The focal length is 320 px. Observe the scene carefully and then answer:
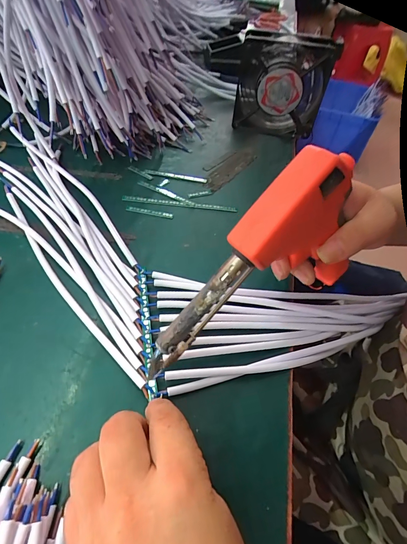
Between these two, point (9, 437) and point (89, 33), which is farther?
point (89, 33)

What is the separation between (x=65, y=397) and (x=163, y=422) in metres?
0.098

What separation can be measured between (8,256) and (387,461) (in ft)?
1.294

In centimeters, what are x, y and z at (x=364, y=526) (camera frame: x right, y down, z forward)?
(16.1, 25.4, 31.6)

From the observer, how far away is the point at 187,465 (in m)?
0.155

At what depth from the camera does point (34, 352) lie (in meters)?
0.252

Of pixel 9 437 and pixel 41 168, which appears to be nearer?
pixel 9 437

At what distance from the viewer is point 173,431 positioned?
171 mm

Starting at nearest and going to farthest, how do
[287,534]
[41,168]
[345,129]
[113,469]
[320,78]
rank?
1. [113,469]
2. [287,534]
3. [41,168]
4. [320,78]
5. [345,129]

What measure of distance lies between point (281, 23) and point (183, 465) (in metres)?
1.025

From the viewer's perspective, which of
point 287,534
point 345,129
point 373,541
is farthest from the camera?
point 345,129

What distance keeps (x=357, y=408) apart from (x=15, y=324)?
1.106 feet

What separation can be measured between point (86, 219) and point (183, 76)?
0.330 meters

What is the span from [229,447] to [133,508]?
0.321ft

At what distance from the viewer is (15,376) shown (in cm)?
24.1

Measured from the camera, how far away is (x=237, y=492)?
208 millimetres

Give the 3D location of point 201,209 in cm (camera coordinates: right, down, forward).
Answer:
(-0.3, -7.3, 37.2)

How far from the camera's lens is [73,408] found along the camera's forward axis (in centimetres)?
23.0

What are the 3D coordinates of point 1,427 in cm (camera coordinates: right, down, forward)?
(-14.0, 10.8, 21.9)

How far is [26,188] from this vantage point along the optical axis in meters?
0.369

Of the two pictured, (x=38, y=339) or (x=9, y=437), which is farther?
(x=38, y=339)

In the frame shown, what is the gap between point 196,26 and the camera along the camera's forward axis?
66.0cm

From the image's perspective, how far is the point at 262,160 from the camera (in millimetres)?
450
